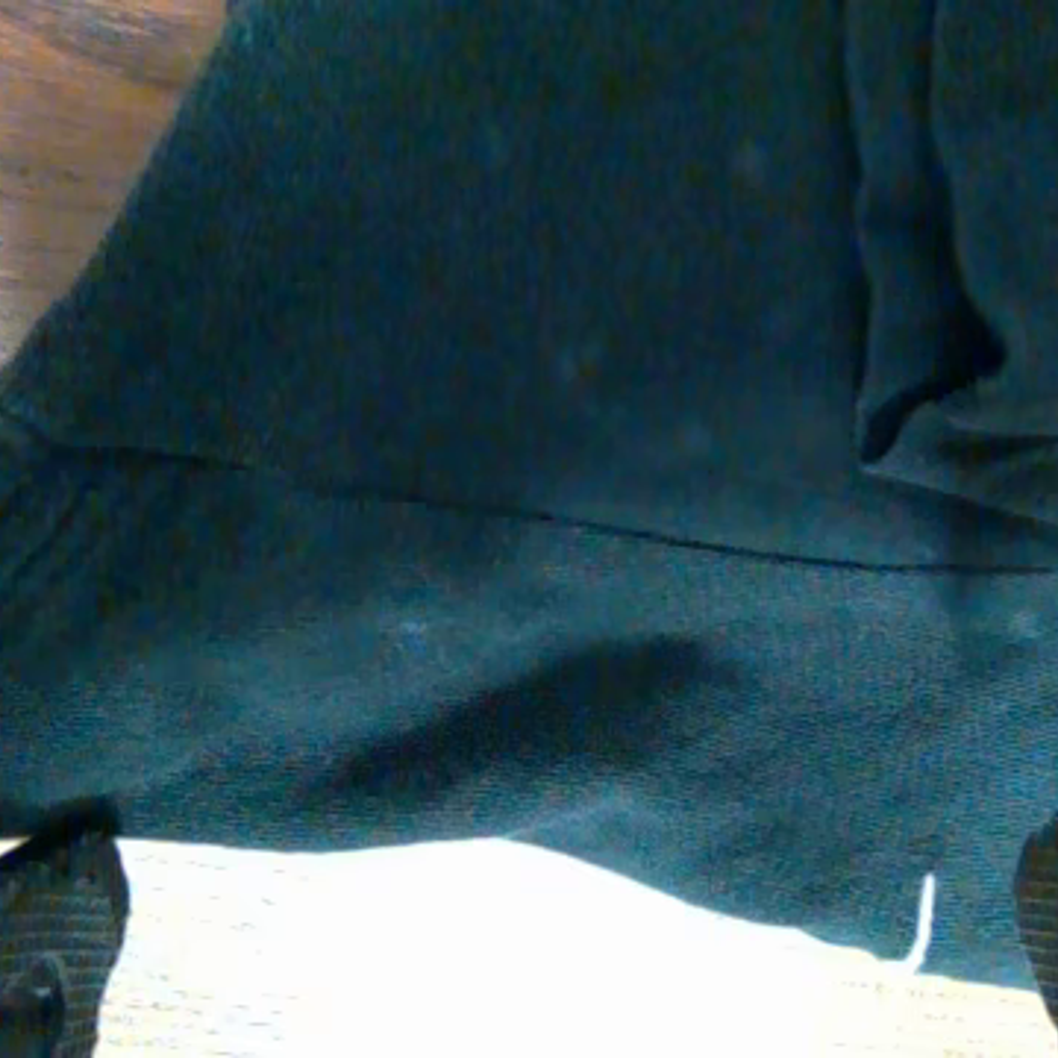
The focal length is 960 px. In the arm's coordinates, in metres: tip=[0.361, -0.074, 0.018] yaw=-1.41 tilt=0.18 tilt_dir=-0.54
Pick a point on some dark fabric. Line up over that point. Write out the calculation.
Dark fabric: pixel (727, 451)
Where the gripper would land: (542, 733)
Error right in the image ≈ 0.021 m
Error up in the image ≈ 0.036 m
Image right, in the arm's axes = (cos(yaw), sin(yaw)) = (cos(-1.41), sin(-1.41)) = (0.160, -0.987)
Image up, in the arm's axes = (-sin(yaw), cos(yaw)) = (0.987, 0.160)
Move = error right × image right + error up × image up = 0.021 × (0.160, -0.987) + 0.036 × (0.987, 0.160) = (0.039, -0.015) m
New position = tip + move = (0.361, -0.074) + (0.039, -0.015) = (0.400, -0.089) m
Distance to move = √(0.039² + (-0.015)²) = 0.042 m
Lined up to begin with (within 0.02 m)? 0.042 ≥ 0.02, so no
